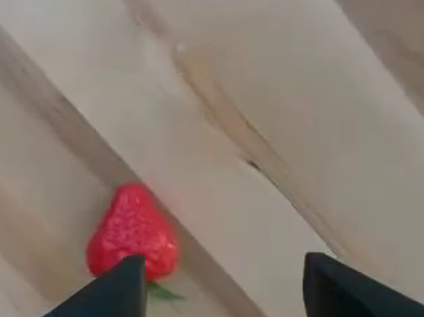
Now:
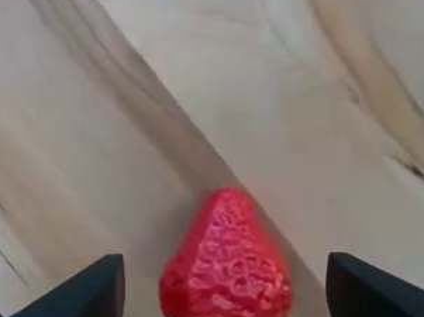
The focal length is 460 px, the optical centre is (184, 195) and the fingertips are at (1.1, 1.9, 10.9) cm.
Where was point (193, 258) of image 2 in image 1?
[106, 230]
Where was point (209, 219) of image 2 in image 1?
[117, 204]
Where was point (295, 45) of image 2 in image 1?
[166, 86]
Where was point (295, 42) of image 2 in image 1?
[166, 84]
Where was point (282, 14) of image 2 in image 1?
[156, 67]
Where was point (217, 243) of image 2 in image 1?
[122, 219]
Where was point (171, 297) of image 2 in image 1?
[90, 254]
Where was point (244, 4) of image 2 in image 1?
[130, 60]
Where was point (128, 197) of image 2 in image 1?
[62, 197]
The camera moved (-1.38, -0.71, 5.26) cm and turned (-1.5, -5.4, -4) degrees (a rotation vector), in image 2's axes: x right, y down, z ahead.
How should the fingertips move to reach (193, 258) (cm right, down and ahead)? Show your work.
Match in image 1: (106, 230)
Lens distortion: small
Without the rotation = (106, 230) rotated by (1.5, 5.4, 4) degrees = (148, 214)
Shift in x = 148 - 193 = -45 px
Pixels from centre = 148 - 184 = -36 px
Depth = (focal length · move right - pixels from centre · move ahead) / shift = (460 · (-1.38) - (-36) · 5.26) / (-45) = (-634.8 - (-189.36)) / (-45) = -445.44 / (-45) = 9.9 cm
Right of the camera = (x - centre x) · depth / focal length = (193 - 184) · 9.9 / 460 = 0.2 cm
Down from the camera = (y - centre y) · depth / focal length = (258 - 195) · 9.9 / 460 = 1.4 cm
From the fingertips = (right, down, depth) - fingertips = (0.2, 1.4, 9.9) - (1.1, 1.9, 10.9) = (-0.9, -0.5, -1.0) cm
Between the fingers? yes
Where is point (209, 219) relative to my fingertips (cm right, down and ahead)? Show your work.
Match in image 1: (117, 204)
Lens distortion: small
Without the rotation = (117, 204) rotated by (1.5, 5.4, 4) degrees = (161, 189)
Shift in x = 161 - 209 = -48 px
Pixels from centre = 161 - 184 = -23 px
Depth = (focal length · move right - pixels from centre · move ahead) / shift = (460 · (-1.38) - (-23) · 5.26) / (-48) = (-634.8 - (-120.98)) / (-48) = -513.82 / (-48) = 10.7 cm
Right of the camera = (x - centre x) · depth / focal length = (209 - 184) · 10.7 / 460 = 0.6 cm
Down from the camera = (y - centre y) · depth / focal length = (219 - 195) · 10.7 / 460 = 0.6 cm
From the fingertips = (right, down, depth) - fingertips = (0.6, 0.6, 10.7) - (1.1, 1.9, 10.9) = (-0.5, -1.3, -0.2) cm
Between the fingers? maybe
